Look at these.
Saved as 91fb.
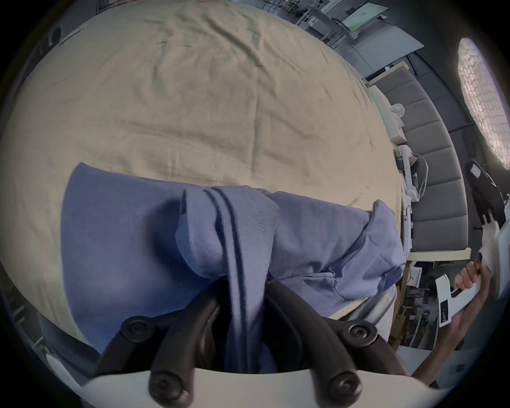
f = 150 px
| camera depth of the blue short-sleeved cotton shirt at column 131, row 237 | 85 millimetres |
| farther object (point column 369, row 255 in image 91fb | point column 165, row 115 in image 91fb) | point column 369, row 255 in image 91fb |
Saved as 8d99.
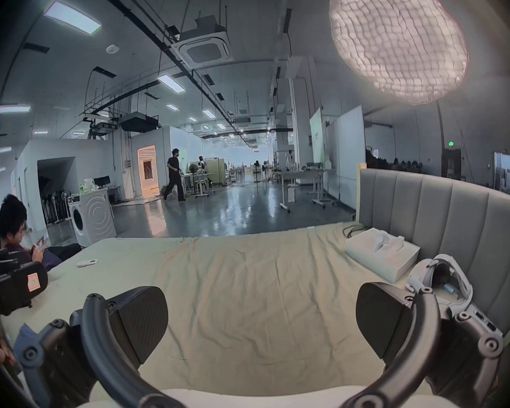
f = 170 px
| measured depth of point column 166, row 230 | 2729 millimetres |
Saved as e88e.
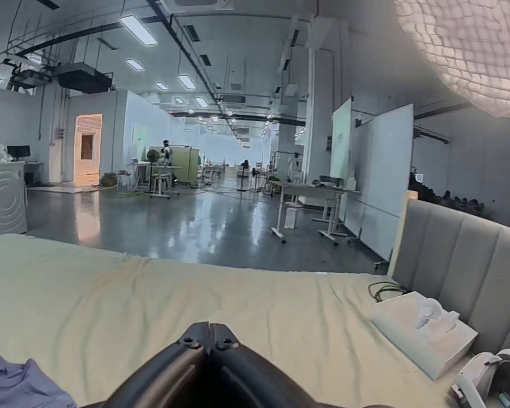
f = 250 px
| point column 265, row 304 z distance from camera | 706 millimetres |
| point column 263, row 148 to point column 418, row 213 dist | 6498 millimetres |
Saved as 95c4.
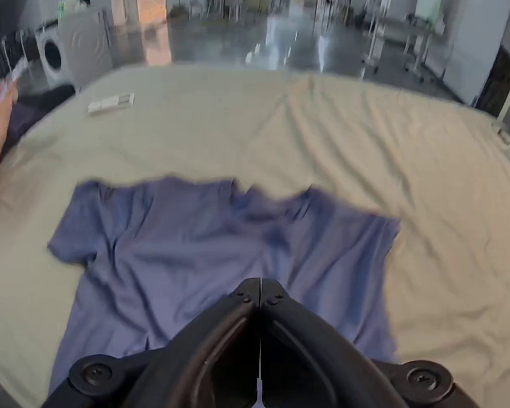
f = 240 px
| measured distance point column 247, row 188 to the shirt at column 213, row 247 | 114 millimetres |
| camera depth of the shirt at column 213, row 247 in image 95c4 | 309 millimetres |
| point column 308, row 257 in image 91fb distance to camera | 129 millimetres |
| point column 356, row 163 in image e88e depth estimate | 3965 millimetres |
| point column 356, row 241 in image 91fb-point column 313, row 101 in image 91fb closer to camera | point column 356, row 241 in image 91fb |
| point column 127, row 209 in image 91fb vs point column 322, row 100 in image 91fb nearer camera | point column 127, row 209 in image 91fb |
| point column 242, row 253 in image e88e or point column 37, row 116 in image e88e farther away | point column 37, row 116 in image e88e |
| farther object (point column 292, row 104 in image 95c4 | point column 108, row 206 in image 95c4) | point column 292, row 104 in image 95c4 |
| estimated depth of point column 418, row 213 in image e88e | 875 millimetres |
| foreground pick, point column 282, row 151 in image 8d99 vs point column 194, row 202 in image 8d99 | point column 194, row 202 in image 8d99 |
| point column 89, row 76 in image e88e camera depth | 5163 millimetres |
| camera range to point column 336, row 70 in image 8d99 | 5014 millimetres |
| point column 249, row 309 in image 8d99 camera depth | 444 millimetres |
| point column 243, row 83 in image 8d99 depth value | 6095 millimetres |
